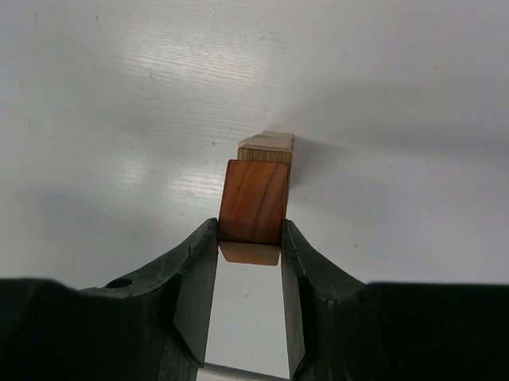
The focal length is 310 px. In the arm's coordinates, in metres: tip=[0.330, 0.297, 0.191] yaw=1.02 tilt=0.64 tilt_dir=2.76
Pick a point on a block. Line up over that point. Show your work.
Block: pixel (253, 202)
Going straight down, the gripper lands at: (249, 227)
Gap right in the image ~ 0.001 m
Gap up in the image ~ 0.011 m
Image right, in the arm's axes = (cos(yaw), sin(yaw)) = (cos(1.02), sin(1.02)) = (0.523, 0.852)
Image up, in the arm's axes = (-sin(yaw), cos(yaw)) = (-0.852, 0.523)
Move = gap right * image right + gap up * image up = 0.001 * (0.523, 0.852) + 0.011 * (-0.852, 0.523) = (-0.009, 0.007) m
Target = tip + move = (0.330, 0.297) + (-0.009, 0.007) = (0.321, 0.304) m
Distance to move = sqrt((-0.009)**2 + 0.007**2) = 0.011 m
Lined up already (within 0.02 m)? 0.011 < 0.02, so yes
